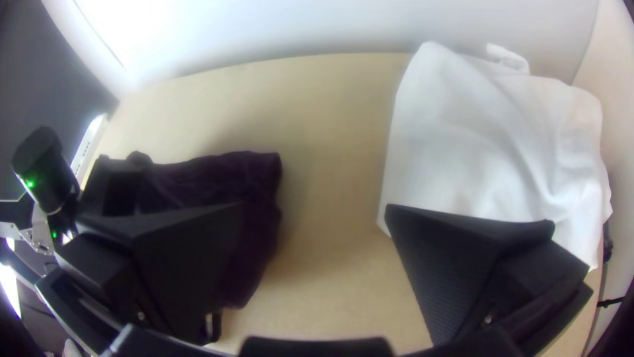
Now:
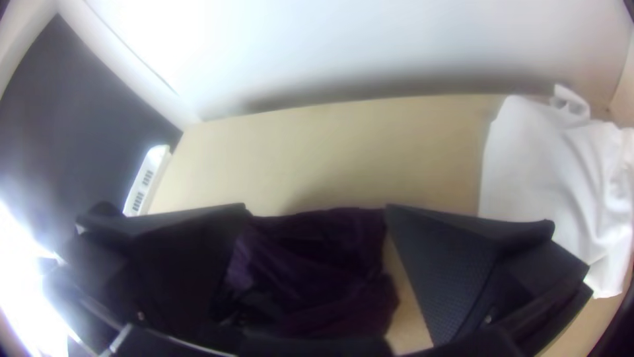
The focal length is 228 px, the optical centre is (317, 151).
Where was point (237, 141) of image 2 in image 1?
[162, 102]
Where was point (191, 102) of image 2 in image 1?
[134, 75]
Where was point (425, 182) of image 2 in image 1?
[326, 128]
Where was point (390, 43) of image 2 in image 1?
[320, 13]
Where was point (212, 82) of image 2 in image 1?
[153, 54]
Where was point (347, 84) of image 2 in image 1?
[277, 56]
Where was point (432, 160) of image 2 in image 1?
[336, 108]
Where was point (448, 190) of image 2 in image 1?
[351, 136]
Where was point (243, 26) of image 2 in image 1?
out of view
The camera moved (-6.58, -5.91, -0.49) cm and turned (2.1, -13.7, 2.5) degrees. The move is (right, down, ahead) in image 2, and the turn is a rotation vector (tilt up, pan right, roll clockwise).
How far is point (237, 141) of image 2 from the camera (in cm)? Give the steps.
In image 1: (162, 102)
Lens distortion: too large to triangulate
Estimated depth: about 52.0 cm
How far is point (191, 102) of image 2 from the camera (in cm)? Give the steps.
In image 1: (134, 75)
Lens distortion: too large to triangulate
Estimated depth: about 107.7 cm
